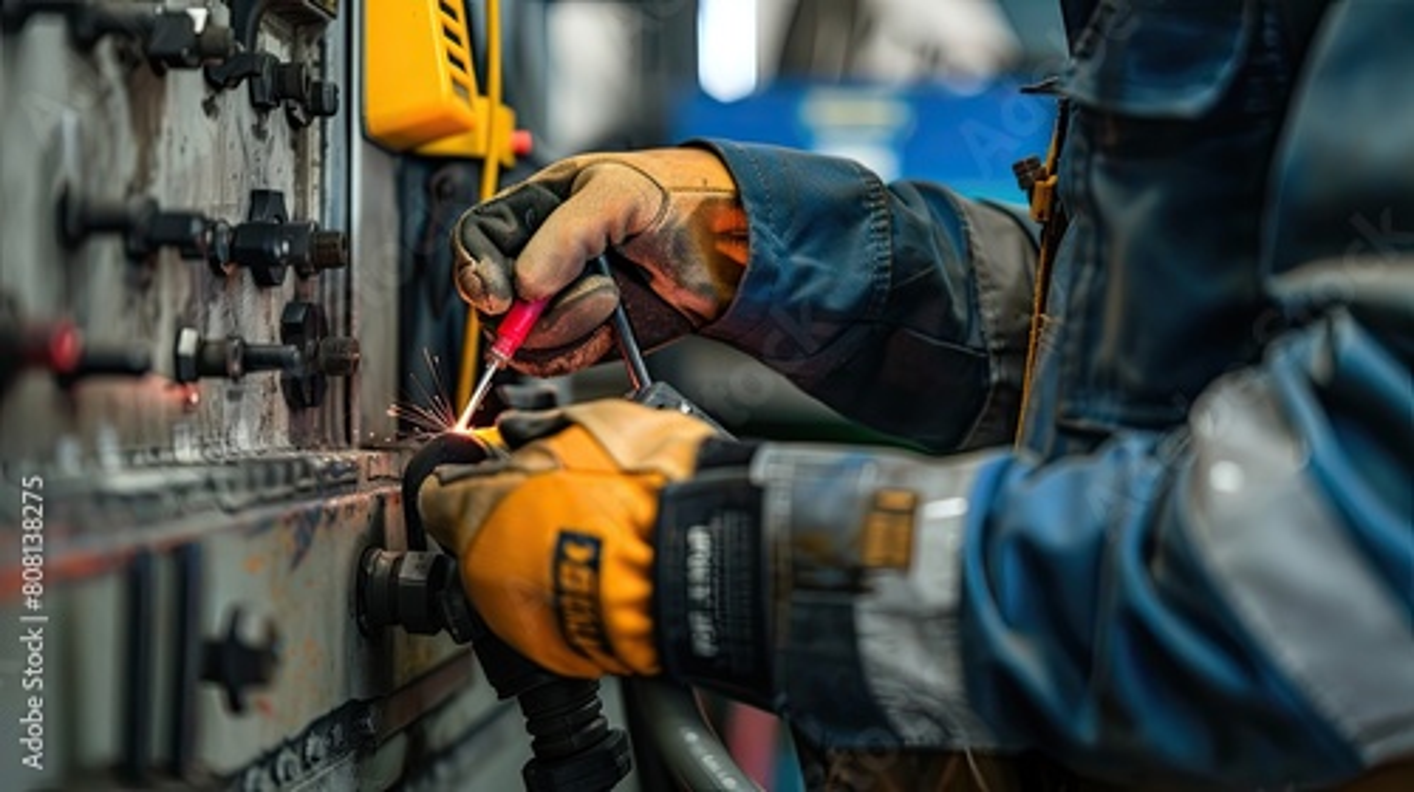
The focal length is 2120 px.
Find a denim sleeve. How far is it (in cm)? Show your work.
Location: (883, 295)
Edge pixels: (699, 142), (1019, 394)
Size in pixels = sqrt((1019 - 699)^2 + (394 - 142)^2) = 407 px
Real size: about 26.7 cm
Distance from the camera = focal length * real size / size in pixels = 2120 * 26.7 / 407 = 139.1 cm
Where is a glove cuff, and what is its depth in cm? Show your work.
Location: (714, 584)
Edge pixels: (705, 448), (722, 691)
Size in pixels = sqrt((722 - 705)^2 + (691 - 448)^2) = 244 px
Real size: about 11.2 cm
Distance from the camera = focal length * real size / size in pixels = 2120 * 11.2 / 244 = 97.3 cm
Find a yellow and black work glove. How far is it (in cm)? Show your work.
Location: (615, 219)
Edge pixels: (459, 284), (745, 219)
Size in pixels = sqrt((745 - 459)^2 + (284 - 219)^2) = 293 px
Real size: about 17.6 cm
Distance from the camera = focal length * real size / size in pixels = 2120 * 17.6 / 293 = 127.3 cm
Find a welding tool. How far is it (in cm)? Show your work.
Location: (501, 352)
Edge pixels: (459, 431), (533, 301)
Size in pixels = sqrt((533 - 459)^2 + (431 - 301)^2) = 150 px
Real size: about 8.6 cm
Distance from the camera = focal length * real size / size in pixels = 2120 * 8.6 / 150 = 121.5 cm
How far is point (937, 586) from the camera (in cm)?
94.3
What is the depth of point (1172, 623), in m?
0.900
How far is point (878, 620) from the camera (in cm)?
95.1
